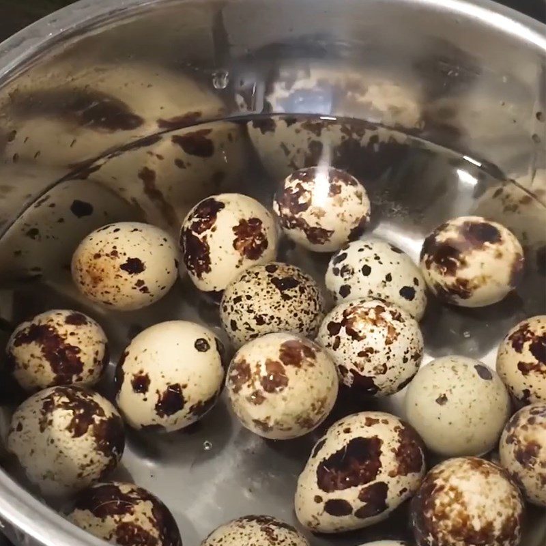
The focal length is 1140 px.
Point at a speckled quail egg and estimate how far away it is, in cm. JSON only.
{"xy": [359, 473], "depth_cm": 24.0}
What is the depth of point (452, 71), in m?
0.291
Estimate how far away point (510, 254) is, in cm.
27.4
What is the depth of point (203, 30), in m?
0.288
